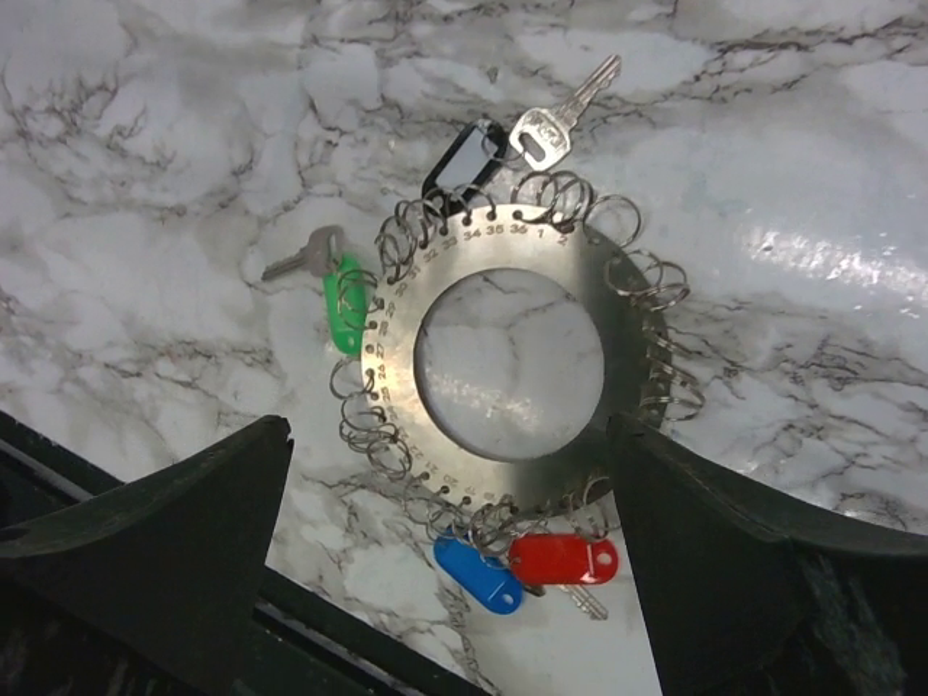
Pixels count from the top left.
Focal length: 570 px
> What direction should the gripper shift laterally to get farther from the silver key @ [543, 129]?
left
> Is the blue key @ [482, 576] right of the claw?
yes
> is the red key @ [543, 558] right of your jaws?
yes
